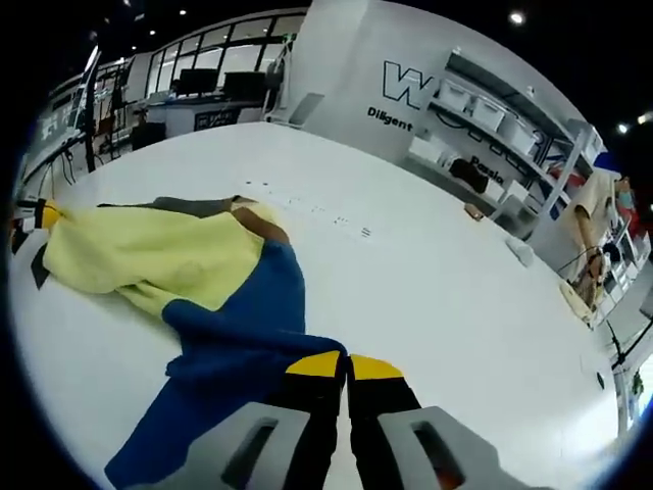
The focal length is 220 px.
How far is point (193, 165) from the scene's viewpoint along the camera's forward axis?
0.38 m

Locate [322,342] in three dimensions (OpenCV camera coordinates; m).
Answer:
(-0.010, 0.051, 0.119)

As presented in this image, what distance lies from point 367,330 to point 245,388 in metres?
0.09

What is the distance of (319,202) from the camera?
0.854 feet

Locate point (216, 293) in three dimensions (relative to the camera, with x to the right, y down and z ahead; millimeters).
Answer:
(-92, 28, 141)

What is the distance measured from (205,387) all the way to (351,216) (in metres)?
0.21

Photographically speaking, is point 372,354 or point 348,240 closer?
point 372,354

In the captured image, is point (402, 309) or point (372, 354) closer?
point (372, 354)

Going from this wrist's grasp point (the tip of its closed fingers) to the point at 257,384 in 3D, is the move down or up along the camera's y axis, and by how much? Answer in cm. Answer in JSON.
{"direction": "down", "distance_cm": 2.0}

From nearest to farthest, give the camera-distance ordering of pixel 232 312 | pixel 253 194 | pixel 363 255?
pixel 232 312
pixel 363 255
pixel 253 194

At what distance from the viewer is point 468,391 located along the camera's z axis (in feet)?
0.34

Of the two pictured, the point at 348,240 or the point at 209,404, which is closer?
the point at 209,404

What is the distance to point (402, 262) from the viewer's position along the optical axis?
0.19 meters

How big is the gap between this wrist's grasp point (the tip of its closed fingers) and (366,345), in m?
0.009

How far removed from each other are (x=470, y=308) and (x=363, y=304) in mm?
95

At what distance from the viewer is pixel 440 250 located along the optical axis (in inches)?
8.19

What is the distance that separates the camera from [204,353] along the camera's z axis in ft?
0.35

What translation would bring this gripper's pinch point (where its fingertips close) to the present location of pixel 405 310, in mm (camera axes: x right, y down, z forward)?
(38, -14, 26)

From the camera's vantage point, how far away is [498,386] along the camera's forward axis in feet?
0.34

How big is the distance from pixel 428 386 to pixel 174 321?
6.73 inches

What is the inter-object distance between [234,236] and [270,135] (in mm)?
556

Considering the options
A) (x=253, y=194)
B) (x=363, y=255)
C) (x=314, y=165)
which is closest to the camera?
(x=363, y=255)

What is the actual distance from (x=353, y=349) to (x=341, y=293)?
1.83 inches

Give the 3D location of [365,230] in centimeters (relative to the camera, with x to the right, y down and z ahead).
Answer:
(2.7, -2.7, 22.3)

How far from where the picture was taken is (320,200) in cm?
26.4

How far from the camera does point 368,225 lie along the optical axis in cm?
23.1

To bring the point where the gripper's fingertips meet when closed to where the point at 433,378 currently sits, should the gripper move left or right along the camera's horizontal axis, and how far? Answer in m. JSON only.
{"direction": "right", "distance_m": 0.049}
